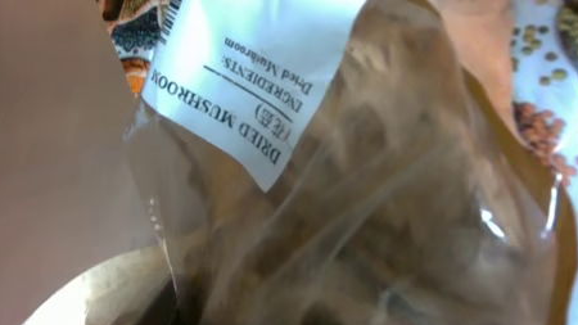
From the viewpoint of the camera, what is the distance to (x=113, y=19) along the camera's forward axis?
0.903ft

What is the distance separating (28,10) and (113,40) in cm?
6.4

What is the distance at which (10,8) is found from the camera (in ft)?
0.865

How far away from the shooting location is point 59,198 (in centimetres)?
24.2

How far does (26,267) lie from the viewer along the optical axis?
22.9 centimetres

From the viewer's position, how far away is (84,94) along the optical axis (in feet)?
0.853

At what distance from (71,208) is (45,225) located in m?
0.018

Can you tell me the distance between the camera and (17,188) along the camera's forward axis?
0.238 meters

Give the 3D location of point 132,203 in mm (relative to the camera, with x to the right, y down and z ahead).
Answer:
(-97, 26, 250)

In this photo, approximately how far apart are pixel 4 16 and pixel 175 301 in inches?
11.15

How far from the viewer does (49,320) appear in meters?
0.221

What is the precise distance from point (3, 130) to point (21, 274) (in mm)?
91

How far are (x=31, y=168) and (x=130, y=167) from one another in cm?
6.1

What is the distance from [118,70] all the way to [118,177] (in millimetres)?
75

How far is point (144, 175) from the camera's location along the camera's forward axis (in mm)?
244

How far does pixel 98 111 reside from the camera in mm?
259

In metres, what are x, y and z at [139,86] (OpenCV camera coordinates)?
(-0.100, -0.051, 0.268)

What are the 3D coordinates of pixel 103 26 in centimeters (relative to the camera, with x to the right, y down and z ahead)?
(-12.9, -9.5, 27.4)

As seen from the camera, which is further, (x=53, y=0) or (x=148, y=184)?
(x=53, y=0)
